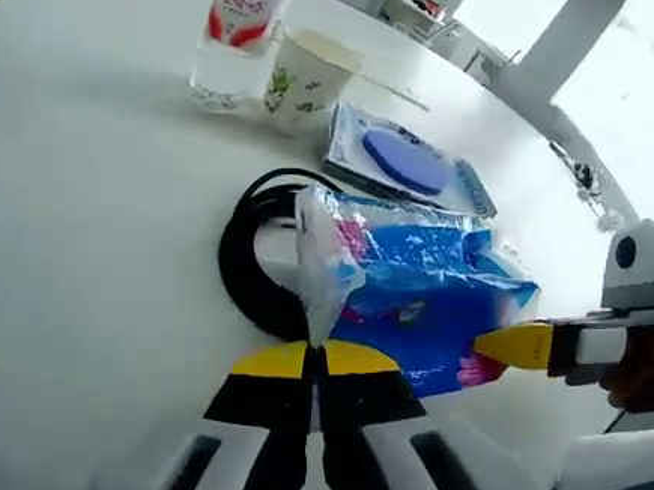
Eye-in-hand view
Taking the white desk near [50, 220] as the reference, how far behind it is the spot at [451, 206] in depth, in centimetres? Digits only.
19

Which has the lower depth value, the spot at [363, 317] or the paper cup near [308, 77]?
spot at [363, 317]

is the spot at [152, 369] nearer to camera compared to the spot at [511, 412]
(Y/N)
Y

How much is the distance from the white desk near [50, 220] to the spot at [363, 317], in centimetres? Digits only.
18

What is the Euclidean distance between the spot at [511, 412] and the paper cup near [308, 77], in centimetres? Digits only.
33

